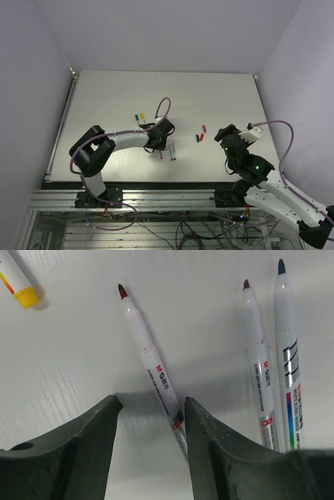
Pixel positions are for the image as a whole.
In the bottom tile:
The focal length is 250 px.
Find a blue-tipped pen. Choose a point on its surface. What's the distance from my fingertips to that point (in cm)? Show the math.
Where the fingertips would meet: pixel (163, 402), depth ~ 14.9 cm
Blue-tipped pen: pixel (288, 357), depth ~ 13.6 cm
Forward = object depth - fingertip depth = 13.6 - 14.9 = -1.3 cm
Right of the fingertips ~ 6.9 cm
Down from the fingertips ~ -2.6 cm
Total distance = sqrt(forward**2 + right**2 + down**2) = sqrt((-1.3)**2 + 6.9**2 + (-2.6)**2) = 7.5 cm
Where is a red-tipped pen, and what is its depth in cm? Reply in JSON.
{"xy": [149, 360], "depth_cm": 14.0}
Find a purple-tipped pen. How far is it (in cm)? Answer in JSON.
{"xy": [257, 363], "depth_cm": 13.7}
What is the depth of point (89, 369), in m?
0.142
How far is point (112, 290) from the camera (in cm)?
12.7
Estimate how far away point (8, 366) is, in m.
0.141
